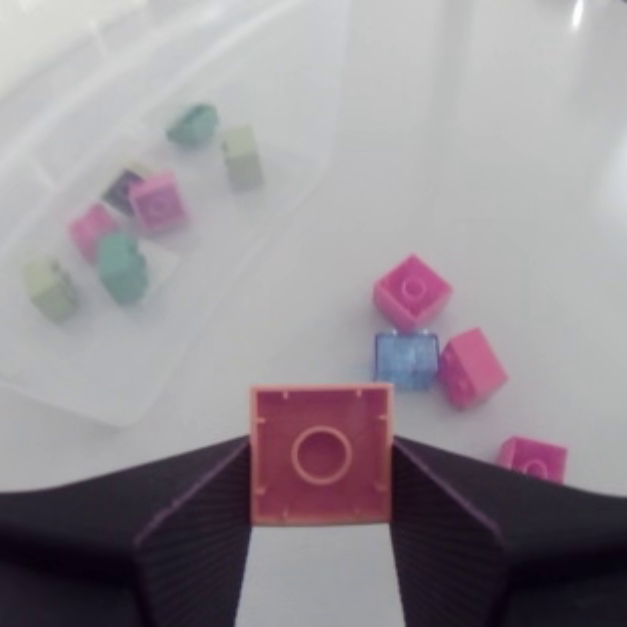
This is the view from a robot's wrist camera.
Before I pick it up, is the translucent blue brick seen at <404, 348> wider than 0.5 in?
Yes.
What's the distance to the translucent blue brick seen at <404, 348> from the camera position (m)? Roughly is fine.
Approx. 0.22 m.
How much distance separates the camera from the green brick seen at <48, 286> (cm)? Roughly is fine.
Approx. 12 cm.
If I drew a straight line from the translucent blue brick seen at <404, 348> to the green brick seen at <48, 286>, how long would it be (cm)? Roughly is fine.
Approx. 16 cm.
